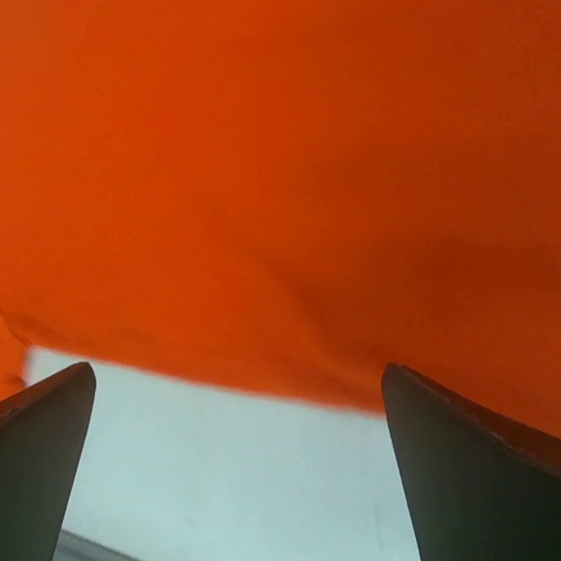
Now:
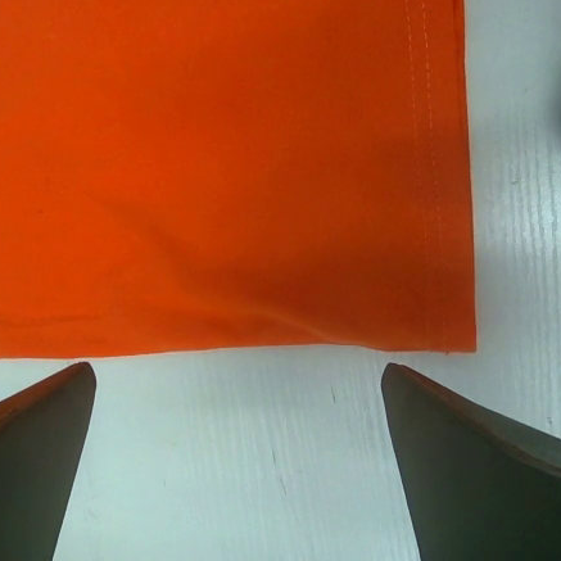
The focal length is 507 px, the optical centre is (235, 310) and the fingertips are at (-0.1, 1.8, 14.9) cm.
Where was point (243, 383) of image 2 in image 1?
[361, 444]
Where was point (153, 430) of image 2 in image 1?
[265, 464]
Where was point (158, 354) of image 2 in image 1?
[281, 399]
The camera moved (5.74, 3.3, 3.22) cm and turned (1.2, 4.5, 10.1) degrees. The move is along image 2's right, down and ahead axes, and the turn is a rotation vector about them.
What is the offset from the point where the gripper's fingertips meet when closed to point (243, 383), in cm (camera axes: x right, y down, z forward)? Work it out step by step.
Same point in image 1: (361, 444)
Lens distortion: small
With the camera's turn undone = (361, 444) rotated by (-1.2, -4.5, -10.1) degrees = (342, 432)
Parallax in x = 342 - 243 = 99 px
Pixels from centre = 342 - 235 = 107 px
Depth = (focal length · move right - pixels from centre · move ahead) / parallax = (507 · 5.74 - 107 · 3.22) / 99 = (2910.18 - 344.54) / 99 = 2565.64 / 99 = 25.9 cm
Right of the camera = (x - centre x) · depth / focal length = (243 - 235) · 25.9 / 507 = 0.4 cm
Down from the camera = (y - centre y) · depth / focal length = (383 - 310) · 25.9 / 507 = 3.7 cm
From the fingertips = (right, down, depth) - fingertips = (0.4, 3.7, 25.9) - (-0.1, 1.8, 14.9) = (0.5, 1.9, 11.0) cm
Between the fingers? no
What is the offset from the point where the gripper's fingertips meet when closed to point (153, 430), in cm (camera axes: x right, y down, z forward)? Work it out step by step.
Same point in image 1: (265, 464)
Lens distortion: small
With the camera's turn undone = (265, 464) rotated by (-1.2, -4.5, -10.1) degrees = (253, 471)
Parallax in x = 253 - 153 = 100 px
Pixels from centre = 253 - 235 = 18 px
Depth = (focal length · move right - pixels from centre · move ahead) / parallax = (507 · 5.74 - 18 · 3.22) / 100 = (2910.18 - 57.96) / 100 = 2852.22 / 100 = 28.5 cm
Right of the camera = (x - centre x) · depth / focal length = (153 - 235) · 28.5 / 507 = -4.6 cm
Down from the camera = (y - centre y) · depth / focal length = (430 - 310) · 28.5 / 507 = 6.7 cm
From the fingertips = (right, down, depth) - fingertips = (-4.6, 6.7, 28.5) - (-0.1, 1.8, 14.9) = (-4.5, 4.9, 13.6) cm
Between the fingers? no
